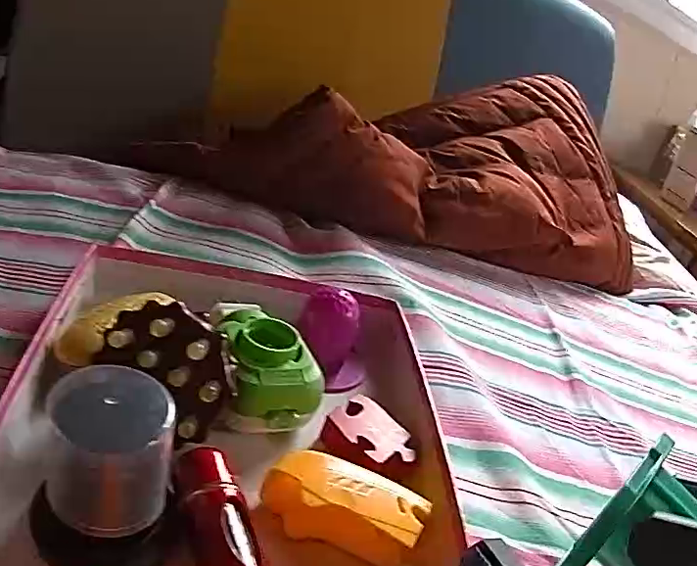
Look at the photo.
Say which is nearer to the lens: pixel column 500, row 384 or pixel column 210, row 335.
pixel column 210, row 335
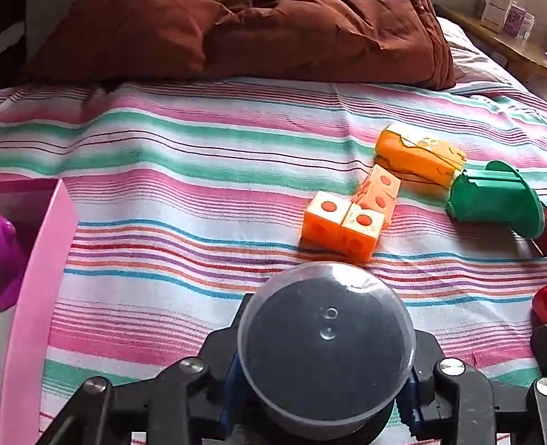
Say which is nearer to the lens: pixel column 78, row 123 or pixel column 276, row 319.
pixel column 276, row 319
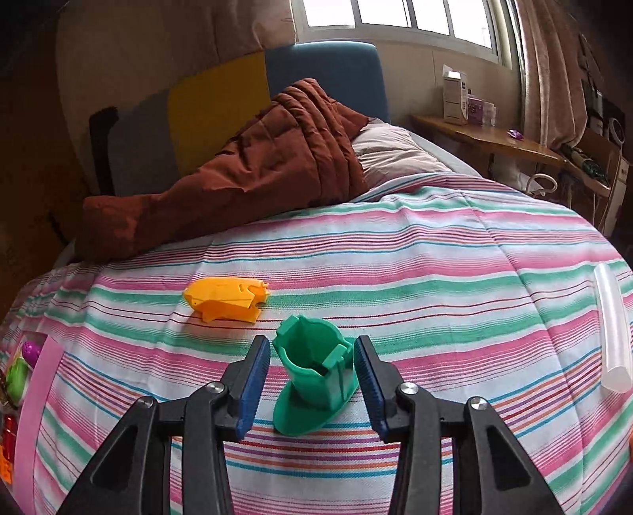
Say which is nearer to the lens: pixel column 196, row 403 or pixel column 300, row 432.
pixel column 196, row 403
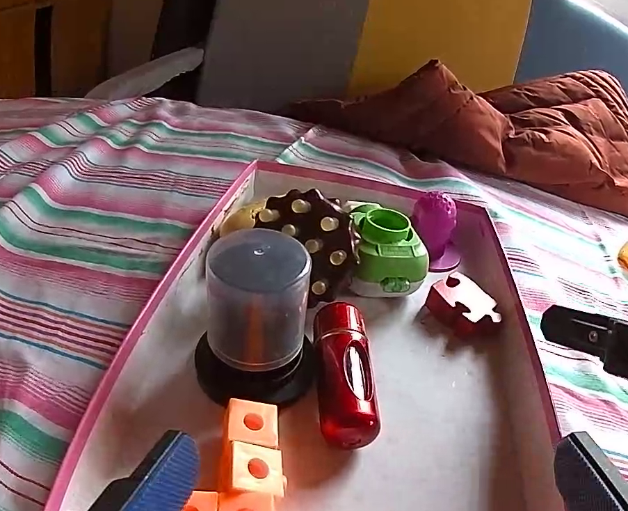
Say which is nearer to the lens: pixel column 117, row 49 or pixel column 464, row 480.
pixel column 464, row 480
